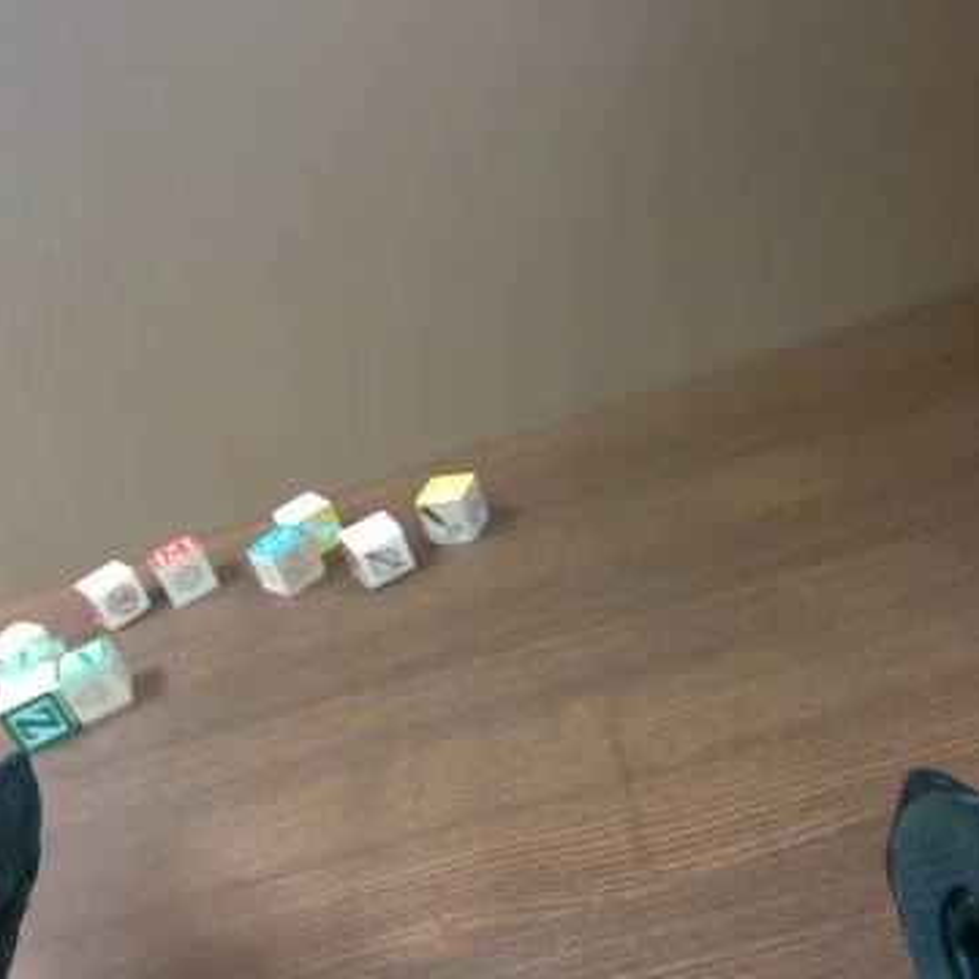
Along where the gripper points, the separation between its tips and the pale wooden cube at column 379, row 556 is 15 inches.
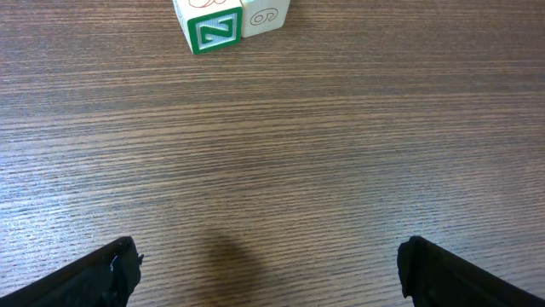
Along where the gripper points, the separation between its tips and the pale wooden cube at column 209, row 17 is 3 inches.
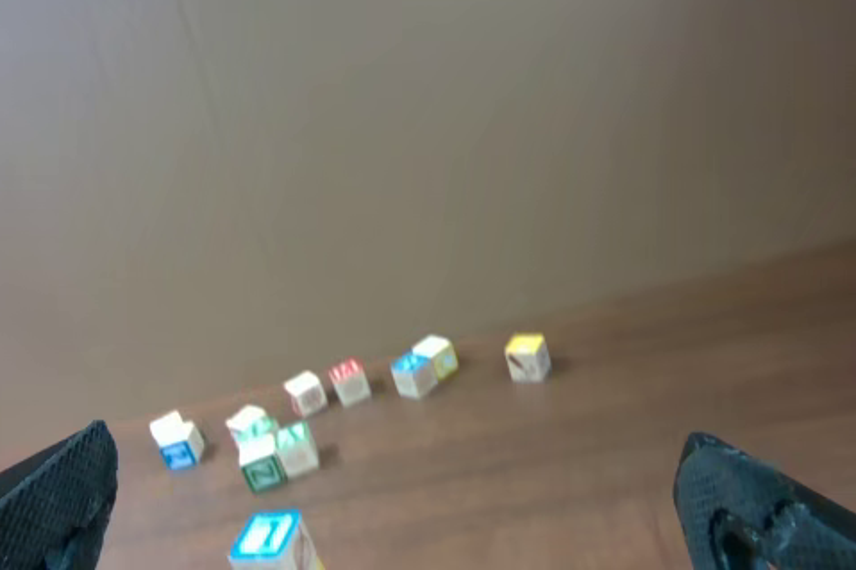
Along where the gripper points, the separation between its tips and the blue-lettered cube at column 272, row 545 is 5 inches.
